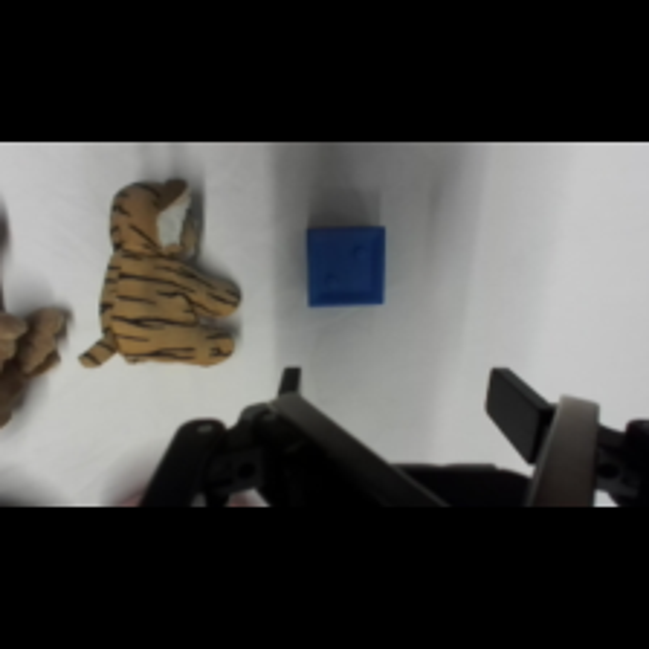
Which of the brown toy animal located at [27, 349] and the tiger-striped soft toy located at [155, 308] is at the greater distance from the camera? brown toy animal
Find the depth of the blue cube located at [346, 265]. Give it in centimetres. 25
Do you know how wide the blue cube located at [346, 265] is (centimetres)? 5
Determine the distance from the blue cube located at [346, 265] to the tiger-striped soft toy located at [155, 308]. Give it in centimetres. 13
